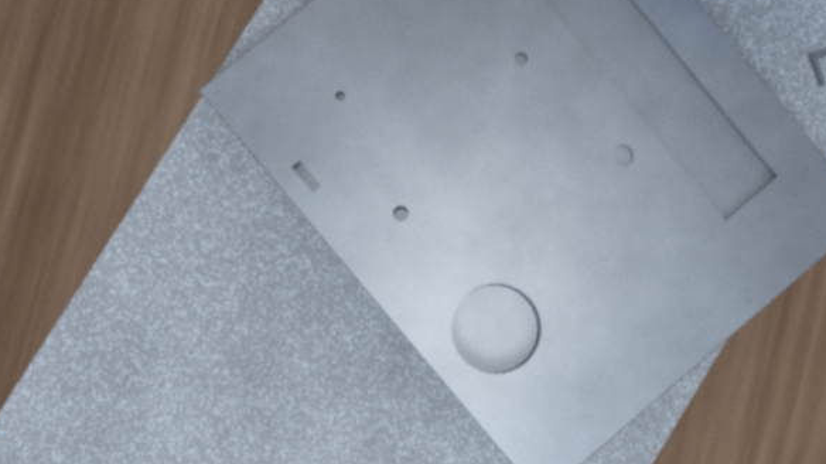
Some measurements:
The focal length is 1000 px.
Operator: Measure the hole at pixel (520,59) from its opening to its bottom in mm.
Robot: 4
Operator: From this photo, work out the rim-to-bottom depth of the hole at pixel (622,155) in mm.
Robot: 3
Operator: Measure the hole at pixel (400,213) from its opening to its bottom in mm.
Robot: 11
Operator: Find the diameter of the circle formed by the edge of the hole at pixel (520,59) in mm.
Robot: 6
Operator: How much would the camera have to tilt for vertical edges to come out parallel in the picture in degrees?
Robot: 84
